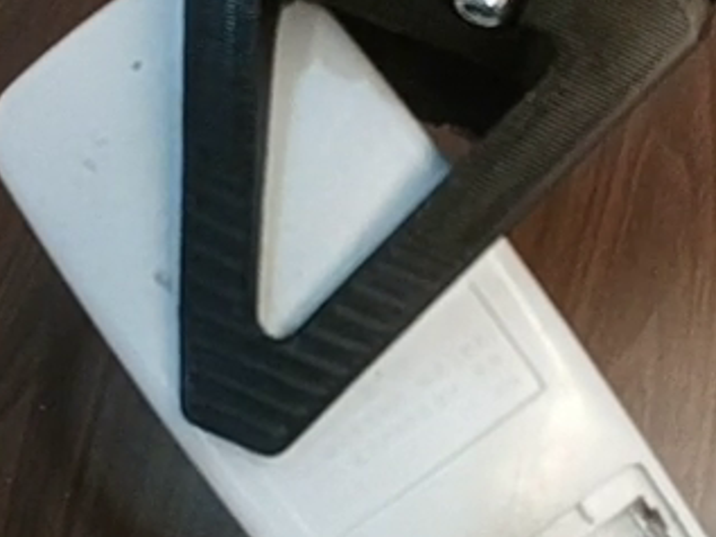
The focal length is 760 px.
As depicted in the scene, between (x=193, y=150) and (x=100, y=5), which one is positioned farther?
(x=100, y=5)

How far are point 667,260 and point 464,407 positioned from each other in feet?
0.54

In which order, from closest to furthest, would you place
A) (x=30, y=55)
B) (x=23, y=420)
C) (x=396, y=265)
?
(x=396, y=265) < (x=23, y=420) < (x=30, y=55)

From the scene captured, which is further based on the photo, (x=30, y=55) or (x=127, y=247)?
(x=30, y=55)

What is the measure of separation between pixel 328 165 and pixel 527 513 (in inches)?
2.12

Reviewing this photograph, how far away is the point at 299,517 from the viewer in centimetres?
9.9

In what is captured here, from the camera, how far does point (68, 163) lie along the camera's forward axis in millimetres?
101

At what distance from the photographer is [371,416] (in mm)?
99

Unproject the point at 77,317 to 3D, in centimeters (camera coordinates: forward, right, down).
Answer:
(24.0, -9.3, 1.5)

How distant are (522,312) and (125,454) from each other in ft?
0.53

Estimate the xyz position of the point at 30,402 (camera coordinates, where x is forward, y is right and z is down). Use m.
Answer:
(0.229, -0.107, 0.042)

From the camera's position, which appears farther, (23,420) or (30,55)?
(30,55)

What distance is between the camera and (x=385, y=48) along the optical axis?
0.349 ft

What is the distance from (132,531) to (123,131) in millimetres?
151

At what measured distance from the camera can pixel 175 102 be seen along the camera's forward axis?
0.332ft

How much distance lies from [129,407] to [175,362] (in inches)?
5.49

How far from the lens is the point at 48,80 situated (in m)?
0.10

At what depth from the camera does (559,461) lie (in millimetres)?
99

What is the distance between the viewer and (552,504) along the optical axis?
0.10 m

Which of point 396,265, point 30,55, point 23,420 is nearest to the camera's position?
point 396,265

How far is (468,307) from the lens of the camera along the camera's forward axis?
100 millimetres

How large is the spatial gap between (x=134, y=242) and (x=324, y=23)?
39mm

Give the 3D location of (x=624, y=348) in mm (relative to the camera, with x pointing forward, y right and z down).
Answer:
(227, 83, 24)
